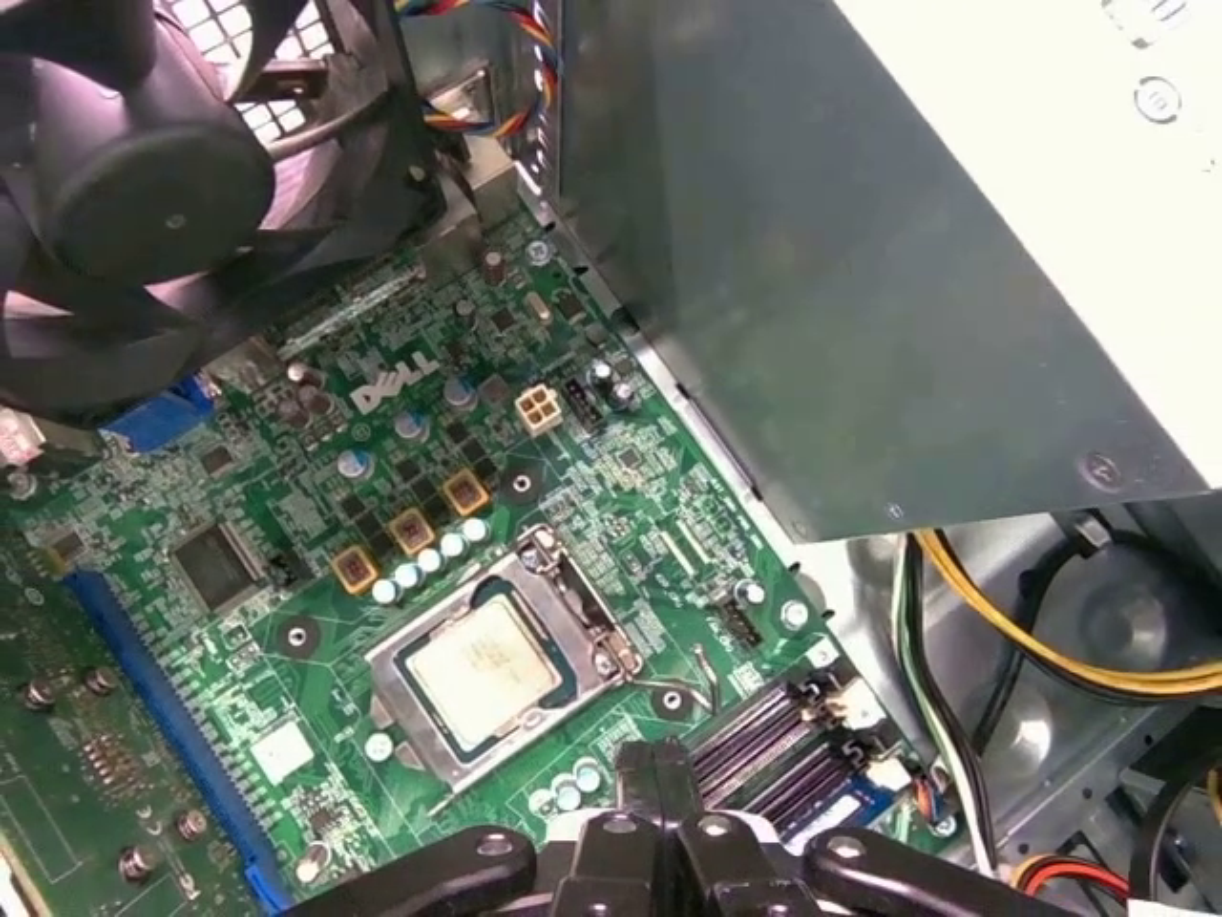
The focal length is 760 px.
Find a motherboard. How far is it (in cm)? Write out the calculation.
Pixel: (430, 562)
Endpoints: (117, 740), (749, 518)
Apparent size = √((749 − 117)² + (740 − 518)²) = 670 px
True size ≈ 17.3 cm
Distance from the camera = focal length × true size ÷ apparent size = 760 × 17.3 ÷ 670 = 19.6 cm
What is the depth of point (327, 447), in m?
0.219
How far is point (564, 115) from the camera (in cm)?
18.6
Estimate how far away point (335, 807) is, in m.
0.205
